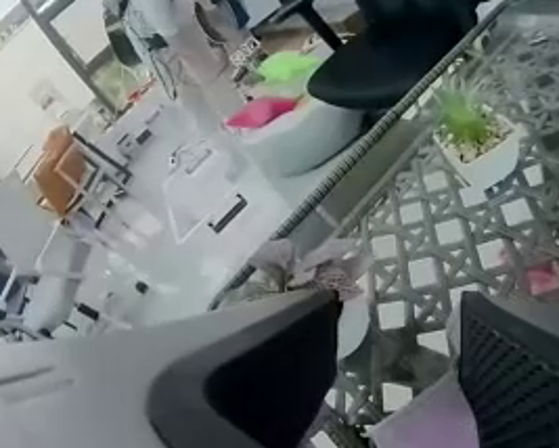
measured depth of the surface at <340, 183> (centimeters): 33.4
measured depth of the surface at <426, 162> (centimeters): 28.3
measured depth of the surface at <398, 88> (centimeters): 72.7
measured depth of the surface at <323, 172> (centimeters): 146.6
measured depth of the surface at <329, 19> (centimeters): 231.9
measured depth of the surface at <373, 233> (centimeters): 28.1
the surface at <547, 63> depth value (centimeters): 23.4
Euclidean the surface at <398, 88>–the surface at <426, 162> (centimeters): 55.3
